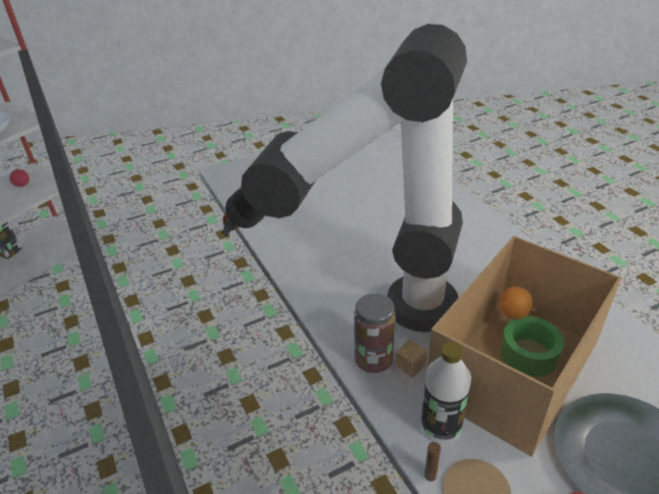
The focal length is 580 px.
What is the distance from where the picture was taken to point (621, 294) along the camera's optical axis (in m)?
2.10

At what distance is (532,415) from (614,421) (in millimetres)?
197

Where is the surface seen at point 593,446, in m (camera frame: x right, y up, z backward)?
(0.426, -0.322, -0.920)

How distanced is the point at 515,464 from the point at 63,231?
7.200ft

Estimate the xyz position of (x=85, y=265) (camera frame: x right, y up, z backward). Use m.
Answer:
(-0.292, -0.022, -0.695)

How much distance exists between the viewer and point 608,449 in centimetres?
91.5

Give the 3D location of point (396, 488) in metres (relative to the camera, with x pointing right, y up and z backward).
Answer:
(0.183, -0.656, -1.559)

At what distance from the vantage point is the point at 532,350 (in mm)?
1081

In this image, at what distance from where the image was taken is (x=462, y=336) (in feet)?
3.46

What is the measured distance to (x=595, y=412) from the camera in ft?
3.16

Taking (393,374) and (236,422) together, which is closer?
(393,374)

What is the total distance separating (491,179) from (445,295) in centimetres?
171.8

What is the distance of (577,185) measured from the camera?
267.0 cm

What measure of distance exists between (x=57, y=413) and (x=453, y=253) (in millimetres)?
1410

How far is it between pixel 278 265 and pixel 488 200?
156.5cm

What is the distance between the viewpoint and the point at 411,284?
1105mm

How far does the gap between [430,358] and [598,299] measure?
344 millimetres

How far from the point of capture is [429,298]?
111.1 centimetres

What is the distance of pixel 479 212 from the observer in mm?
1436
